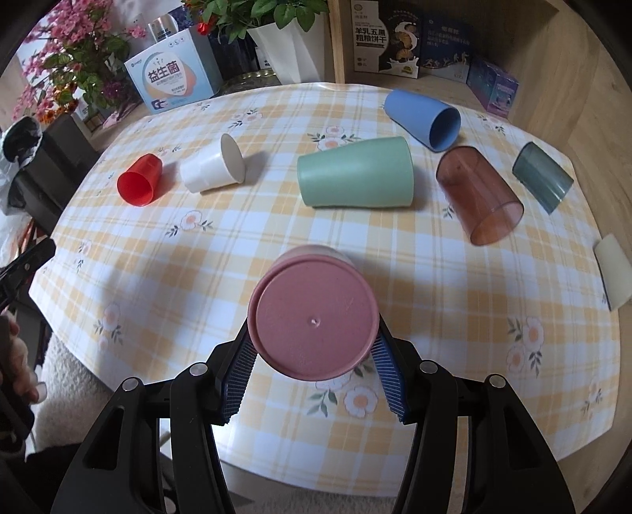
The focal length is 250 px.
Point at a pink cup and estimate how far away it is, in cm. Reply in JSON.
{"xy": [312, 309], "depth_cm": 9.1}
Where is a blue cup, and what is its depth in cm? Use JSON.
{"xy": [400, 104], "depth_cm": 27.6}
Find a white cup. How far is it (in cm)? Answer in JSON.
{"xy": [218, 165], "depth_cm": 24.1}
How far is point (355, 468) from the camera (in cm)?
14.1
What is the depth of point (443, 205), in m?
0.243
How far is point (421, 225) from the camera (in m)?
0.233
